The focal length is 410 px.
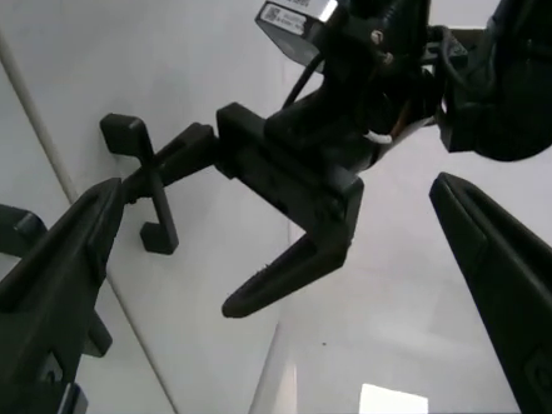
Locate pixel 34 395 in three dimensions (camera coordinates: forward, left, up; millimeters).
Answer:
(62, 39, -30)

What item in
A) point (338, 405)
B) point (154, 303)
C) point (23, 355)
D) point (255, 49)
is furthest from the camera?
point (338, 405)

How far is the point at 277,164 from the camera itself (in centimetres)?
23.7

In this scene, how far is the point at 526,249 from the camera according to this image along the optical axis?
0.097 metres

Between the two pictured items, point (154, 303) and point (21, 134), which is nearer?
point (21, 134)

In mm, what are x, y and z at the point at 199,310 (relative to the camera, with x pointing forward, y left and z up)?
(414, 79, -107)

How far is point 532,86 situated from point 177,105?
0.245m

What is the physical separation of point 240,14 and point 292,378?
661 millimetres

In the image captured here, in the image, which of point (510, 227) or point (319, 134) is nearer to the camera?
point (510, 227)

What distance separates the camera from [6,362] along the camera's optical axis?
0.215 feet

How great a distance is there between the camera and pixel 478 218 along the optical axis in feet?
0.354

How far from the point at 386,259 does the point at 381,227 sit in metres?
0.101

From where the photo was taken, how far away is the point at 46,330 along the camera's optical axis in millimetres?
75

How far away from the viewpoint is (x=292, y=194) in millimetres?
237

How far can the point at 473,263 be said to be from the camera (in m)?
0.107

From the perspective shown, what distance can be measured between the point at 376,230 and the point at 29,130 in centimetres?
94.4

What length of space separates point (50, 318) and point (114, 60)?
0.210 meters

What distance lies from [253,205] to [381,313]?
0.497m

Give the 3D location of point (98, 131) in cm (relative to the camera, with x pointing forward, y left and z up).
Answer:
(23.7, 10.6, 4.5)

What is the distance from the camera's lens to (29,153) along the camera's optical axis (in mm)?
191

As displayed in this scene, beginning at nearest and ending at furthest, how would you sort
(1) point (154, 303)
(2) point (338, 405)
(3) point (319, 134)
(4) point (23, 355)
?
(4) point (23, 355), (3) point (319, 134), (1) point (154, 303), (2) point (338, 405)

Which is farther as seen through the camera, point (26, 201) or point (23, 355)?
point (26, 201)

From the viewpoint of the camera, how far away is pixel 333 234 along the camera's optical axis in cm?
21.9
